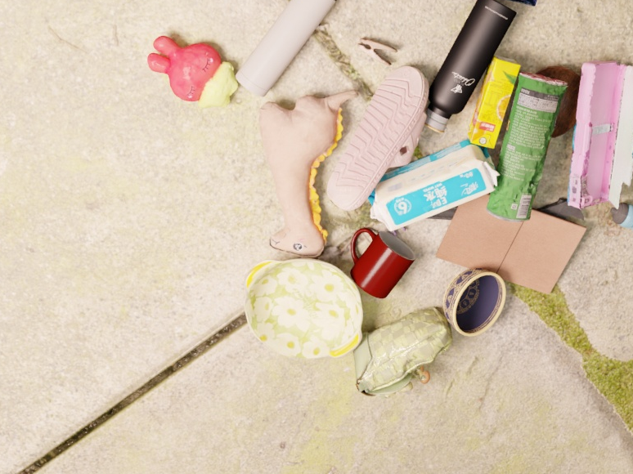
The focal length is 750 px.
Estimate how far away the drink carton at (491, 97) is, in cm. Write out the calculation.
Opposite edges: (507, 59), (479, 146)
Real span parallel to the image plane ≈ 14.0 cm
Apparent span = √((507 - 479)² + (146 - 59)²) = 91 px
Distance from the camera = focal length × real span / apparent span = 750 × 14.0 / 91 = 115.4 cm
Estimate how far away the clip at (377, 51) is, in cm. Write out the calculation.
Opposite edges: (358, 45), (392, 61)
Real span parallel to the image plane ≈ 5.6 cm
Apparent span = √((392 - 358)² + (61 - 45)²) = 38 px
Distance from the camera = focal length × real span / apparent span = 750 × 5.6 / 38 = 110.5 cm
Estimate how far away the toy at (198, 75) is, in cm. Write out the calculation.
Opposite edges: (148, 54), (237, 87)
Real span parallel to the image plane ≈ 14.0 cm
Apparent span = √((237 - 148)² + (87 - 54)²) = 95 px
Distance from the camera = focal length × real span / apparent span = 750 × 14.0 / 95 = 110.5 cm
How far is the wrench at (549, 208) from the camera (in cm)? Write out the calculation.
Opposite edges: (436, 214), (583, 215)
Real span parallel to the image plane ≈ 24.1 cm
Apparent span = √((583 - 436)² + (215 - 214)²) = 147 px
Distance from the camera = focal length × real span / apparent span = 750 × 24.1 / 147 = 123.0 cm
